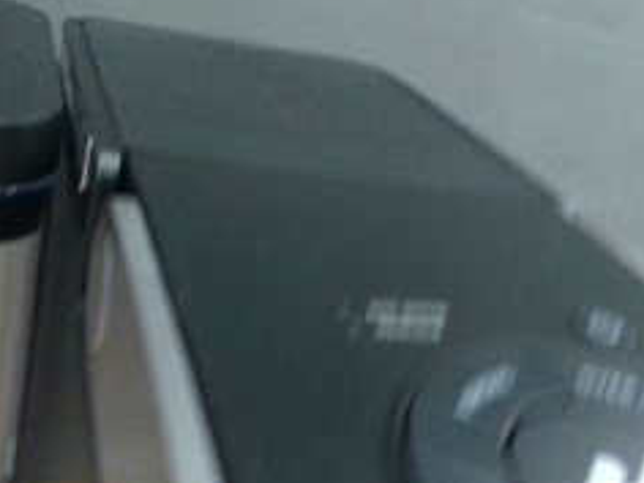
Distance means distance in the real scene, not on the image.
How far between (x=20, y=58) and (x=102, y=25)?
2.40 inches

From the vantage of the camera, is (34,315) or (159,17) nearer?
(34,315)

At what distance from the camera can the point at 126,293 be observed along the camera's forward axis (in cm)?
13.0

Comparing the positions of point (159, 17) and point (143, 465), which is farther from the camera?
point (159, 17)

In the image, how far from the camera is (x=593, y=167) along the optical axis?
588 millimetres

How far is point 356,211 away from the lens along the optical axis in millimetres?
174

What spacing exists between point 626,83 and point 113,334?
1.679ft

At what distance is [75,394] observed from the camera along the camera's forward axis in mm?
166

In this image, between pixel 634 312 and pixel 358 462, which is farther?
pixel 634 312

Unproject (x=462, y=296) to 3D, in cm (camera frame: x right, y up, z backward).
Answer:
(2.5, -1.0, -15.0)

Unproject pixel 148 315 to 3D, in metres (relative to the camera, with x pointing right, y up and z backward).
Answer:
(-0.025, -0.011, -0.119)

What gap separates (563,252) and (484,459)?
0.285ft

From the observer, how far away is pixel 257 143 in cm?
20.0

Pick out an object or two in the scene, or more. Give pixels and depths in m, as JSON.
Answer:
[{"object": "lid", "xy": [328, 214], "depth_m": 0.169}]

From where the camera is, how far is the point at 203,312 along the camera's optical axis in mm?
123

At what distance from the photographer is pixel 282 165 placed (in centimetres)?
19.0

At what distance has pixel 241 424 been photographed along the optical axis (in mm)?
102

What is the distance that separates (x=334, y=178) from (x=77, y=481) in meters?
0.08
